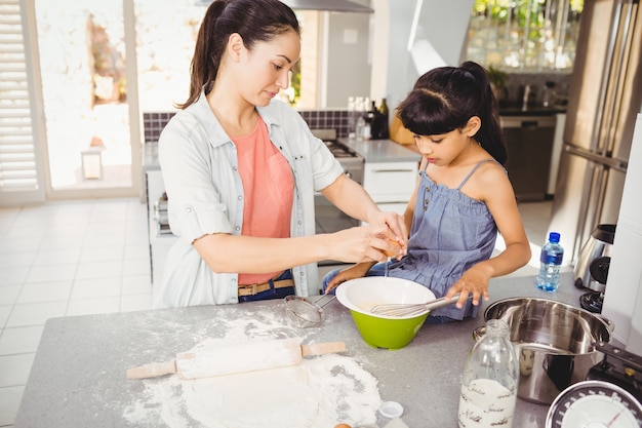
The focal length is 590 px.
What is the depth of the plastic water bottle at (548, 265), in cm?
168.9
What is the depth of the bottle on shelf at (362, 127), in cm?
413.3
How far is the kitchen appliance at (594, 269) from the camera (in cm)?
166.5
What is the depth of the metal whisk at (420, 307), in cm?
132.4
